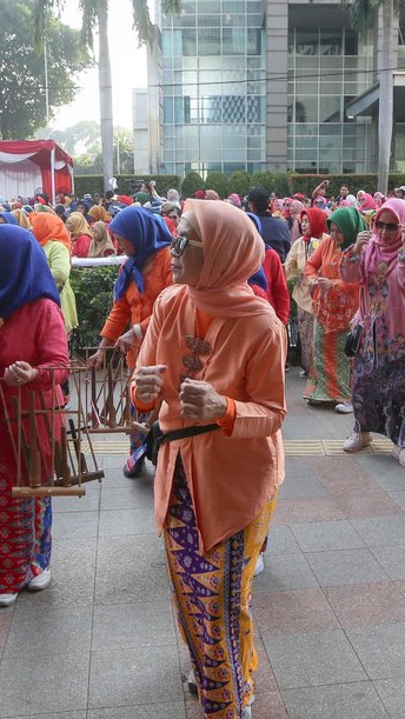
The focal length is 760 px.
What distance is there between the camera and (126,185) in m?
28.7

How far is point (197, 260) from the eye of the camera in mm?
2280

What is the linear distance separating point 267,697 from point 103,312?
6.08m

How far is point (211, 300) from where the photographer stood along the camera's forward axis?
230 centimetres

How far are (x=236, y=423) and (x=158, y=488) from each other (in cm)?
47

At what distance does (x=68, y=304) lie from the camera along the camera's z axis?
685 centimetres

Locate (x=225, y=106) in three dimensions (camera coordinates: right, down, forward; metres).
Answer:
(1.00, -11.02, 32.89)

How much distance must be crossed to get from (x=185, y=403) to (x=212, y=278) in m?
0.40

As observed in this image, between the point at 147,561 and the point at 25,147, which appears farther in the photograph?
the point at 25,147

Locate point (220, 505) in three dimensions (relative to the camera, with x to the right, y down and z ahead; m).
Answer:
(0.06, 0.45, 2.37)

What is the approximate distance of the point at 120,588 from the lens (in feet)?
12.2

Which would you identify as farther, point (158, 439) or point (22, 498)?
point (22, 498)

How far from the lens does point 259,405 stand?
7.53 ft

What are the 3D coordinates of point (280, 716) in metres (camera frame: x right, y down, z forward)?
(0.28, 1.28, 2.78)

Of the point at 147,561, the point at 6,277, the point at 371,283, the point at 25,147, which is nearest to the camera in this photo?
the point at 6,277

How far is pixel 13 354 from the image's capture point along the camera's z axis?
11.0ft

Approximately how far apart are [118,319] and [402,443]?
2.20 m

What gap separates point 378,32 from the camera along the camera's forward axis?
30.3 meters

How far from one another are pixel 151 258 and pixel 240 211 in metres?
2.39

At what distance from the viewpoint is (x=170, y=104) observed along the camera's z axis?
3289 centimetres

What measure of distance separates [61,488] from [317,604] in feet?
4.50

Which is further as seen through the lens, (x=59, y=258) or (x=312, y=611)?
(x=59, y=258)

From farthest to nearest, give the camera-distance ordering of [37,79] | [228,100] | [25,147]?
[37,79], [228,100], [25,147]
